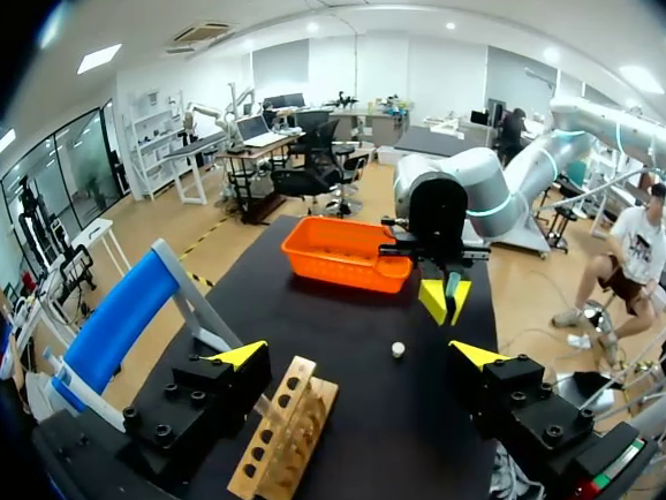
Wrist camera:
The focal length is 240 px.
| farther from lens, the point at (307, 72) or the rack at pixel (285, 430) | The point at (307, 72). |
| estimated depth of the point at (226, 446) | 0.3 m. |
| foreground pick, the point at (216, 250) vs the point at (204, 277) | The point at (204, 277). |
| direct distance the rack at pixel (285, 430)–the point at (502, 85) | 5.6 m. |
| distance from the point at (204, 277) to the point at (307, 72) | 5.0 m. |
| the point at (226, 446)–the point at (299, 51) distance | 6.2 m. |
| the point at (299, 51) distance to camera | 4.1 m. |
